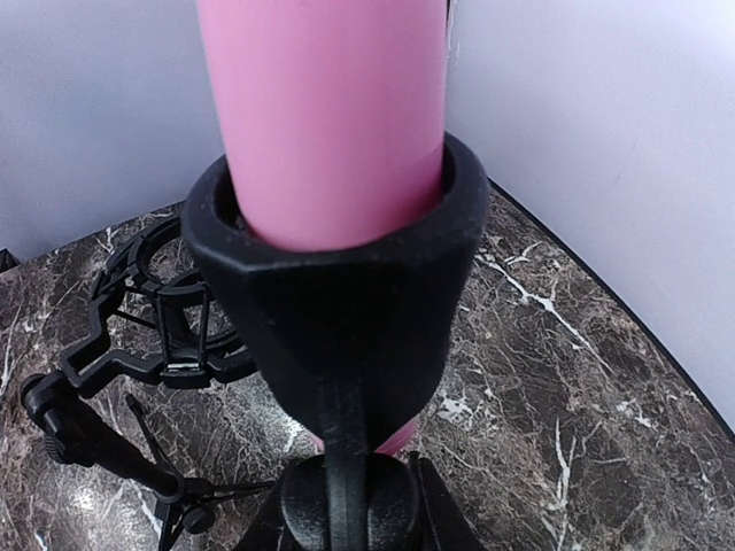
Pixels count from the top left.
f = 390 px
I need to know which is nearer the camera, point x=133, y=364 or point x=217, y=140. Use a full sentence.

Of point x=133, y=364 and point x=217, y=140, the shallower in depth is point x=133, y=364.

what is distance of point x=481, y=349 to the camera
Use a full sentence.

The distance from the camera to point x=481, y=349 is 347 mm.

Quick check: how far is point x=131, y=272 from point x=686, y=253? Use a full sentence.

A straight line from point x=131, y=272 to point x=686, y=253 would be 464 mm long.

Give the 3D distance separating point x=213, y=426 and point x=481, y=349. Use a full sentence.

A straight line from point x=213, y=426 to point x=481, y=349 would be 246 mm long.

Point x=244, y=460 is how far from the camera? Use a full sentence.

Relative to the camera, point x=244, y=460 sits at a depth of 274 mm.

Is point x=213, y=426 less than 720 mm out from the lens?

Yes

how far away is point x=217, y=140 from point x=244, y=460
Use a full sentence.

In the real scene, point x=244, y=460 and point x=217, y=140 are separated by 428 mm, point to point.

